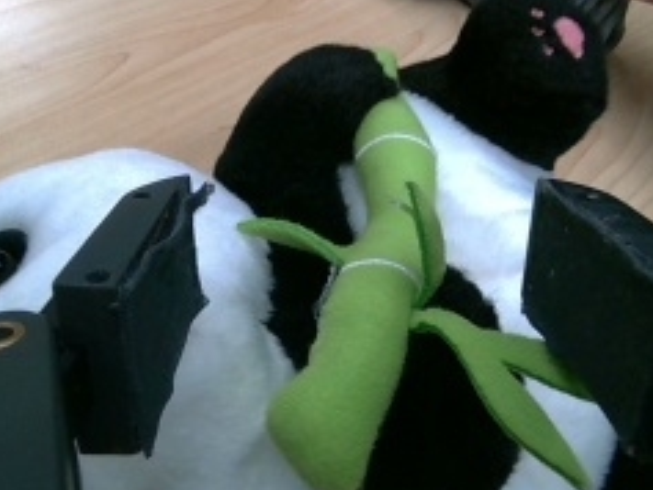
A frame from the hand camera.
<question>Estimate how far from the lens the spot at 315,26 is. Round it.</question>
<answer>32 centimeters</answer>
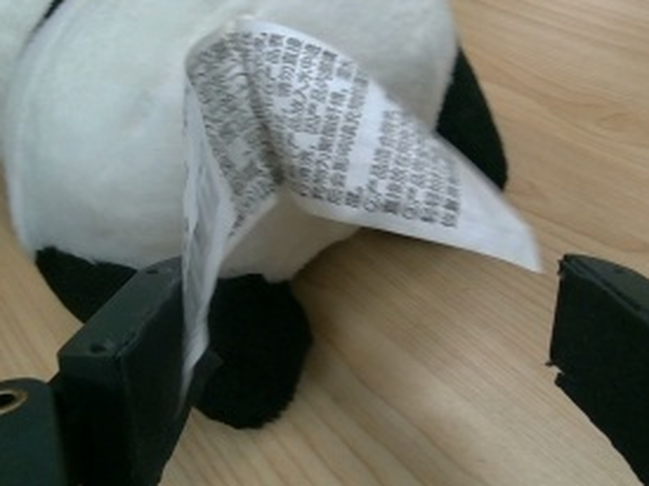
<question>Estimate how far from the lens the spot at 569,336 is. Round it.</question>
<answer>9 centimeters</answer>
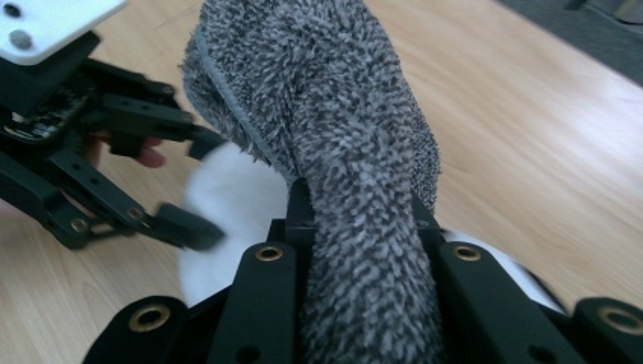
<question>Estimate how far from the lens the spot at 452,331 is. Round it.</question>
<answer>6 centimeters</answer>
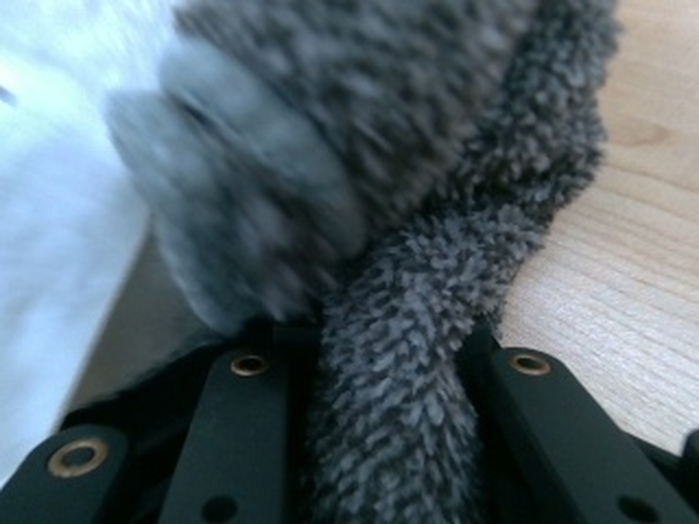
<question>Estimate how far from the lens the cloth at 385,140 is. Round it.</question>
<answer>8 centimeters</answer>
